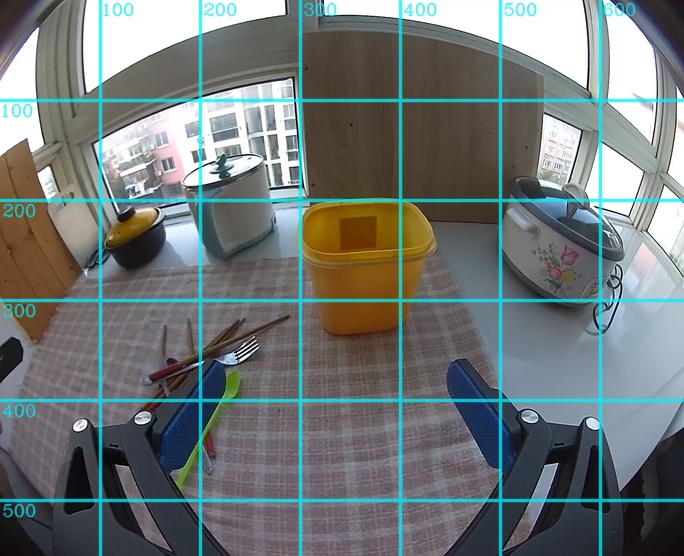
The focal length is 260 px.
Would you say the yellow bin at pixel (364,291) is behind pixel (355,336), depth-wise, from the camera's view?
No.
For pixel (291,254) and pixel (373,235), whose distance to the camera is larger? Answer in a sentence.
My answer is pixel (291,254).
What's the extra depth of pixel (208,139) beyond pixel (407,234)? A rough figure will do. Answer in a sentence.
The gap is 20 centimeters.
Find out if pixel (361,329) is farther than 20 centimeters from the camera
Yes.
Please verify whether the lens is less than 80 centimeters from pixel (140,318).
Yes.
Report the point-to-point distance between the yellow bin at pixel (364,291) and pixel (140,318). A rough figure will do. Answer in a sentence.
It's about 39 centimeters.
